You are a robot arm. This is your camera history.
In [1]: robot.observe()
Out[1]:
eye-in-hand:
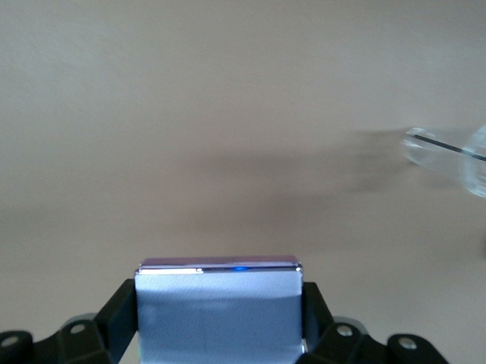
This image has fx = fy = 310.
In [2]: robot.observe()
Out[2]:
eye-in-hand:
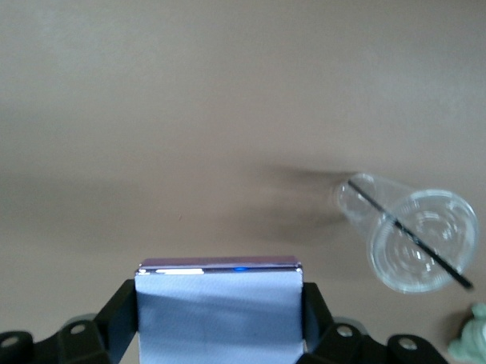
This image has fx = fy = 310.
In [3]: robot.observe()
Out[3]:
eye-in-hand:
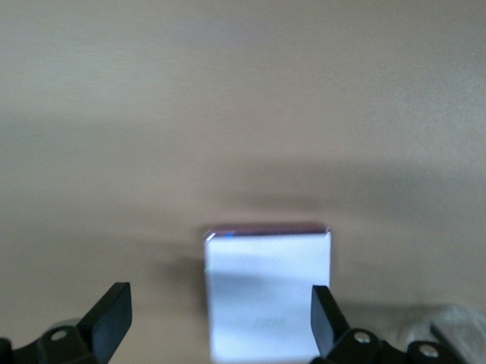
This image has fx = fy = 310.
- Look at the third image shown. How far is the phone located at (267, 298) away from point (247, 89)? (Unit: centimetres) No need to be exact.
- Somewhere around 13 centimeters.
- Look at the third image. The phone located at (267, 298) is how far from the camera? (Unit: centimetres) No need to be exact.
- Somewhere near 20 centimeters.
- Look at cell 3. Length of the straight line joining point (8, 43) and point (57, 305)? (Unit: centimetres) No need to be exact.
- The distance is about 17 centimeters.
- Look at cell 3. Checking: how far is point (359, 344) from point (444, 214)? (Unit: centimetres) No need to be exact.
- roughly 14 centimeters
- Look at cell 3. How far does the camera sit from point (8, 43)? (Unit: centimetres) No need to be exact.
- Close to 18 centimeters.
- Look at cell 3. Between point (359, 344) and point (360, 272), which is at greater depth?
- My answer is point (360, 272).
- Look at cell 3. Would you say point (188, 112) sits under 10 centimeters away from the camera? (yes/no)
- no
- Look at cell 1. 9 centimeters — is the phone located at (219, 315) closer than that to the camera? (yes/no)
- no
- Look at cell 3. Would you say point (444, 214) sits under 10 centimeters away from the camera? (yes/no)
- no
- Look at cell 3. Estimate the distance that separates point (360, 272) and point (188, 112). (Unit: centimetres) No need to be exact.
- Close to 15 centimeters.
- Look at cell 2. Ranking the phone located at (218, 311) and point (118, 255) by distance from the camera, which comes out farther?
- Point (118, 255) is deeper.
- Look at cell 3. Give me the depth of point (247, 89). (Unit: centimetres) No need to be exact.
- 19 centimeters or so.
